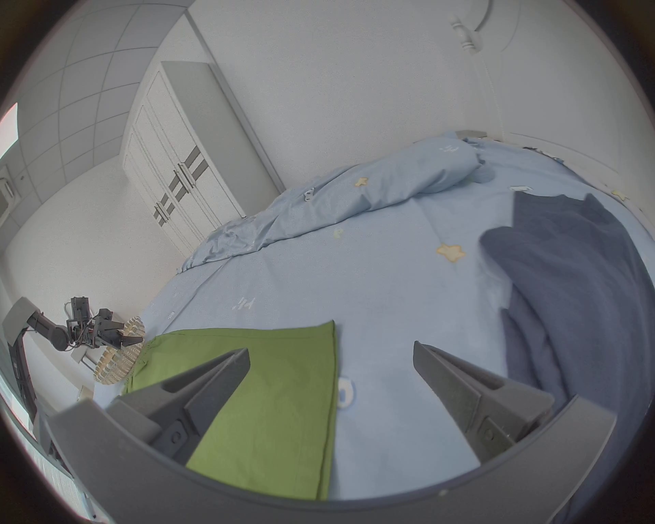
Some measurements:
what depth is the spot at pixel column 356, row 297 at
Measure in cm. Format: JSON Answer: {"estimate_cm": 20.0}
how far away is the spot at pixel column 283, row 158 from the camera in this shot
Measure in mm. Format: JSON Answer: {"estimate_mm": 1371}
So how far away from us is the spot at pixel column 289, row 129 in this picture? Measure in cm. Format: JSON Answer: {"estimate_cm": 119.2}
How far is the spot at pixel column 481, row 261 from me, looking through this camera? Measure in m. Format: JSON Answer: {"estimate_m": 0.151}
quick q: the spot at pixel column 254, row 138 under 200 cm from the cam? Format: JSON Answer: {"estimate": true}
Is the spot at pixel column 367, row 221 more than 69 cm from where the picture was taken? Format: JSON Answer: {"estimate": false}
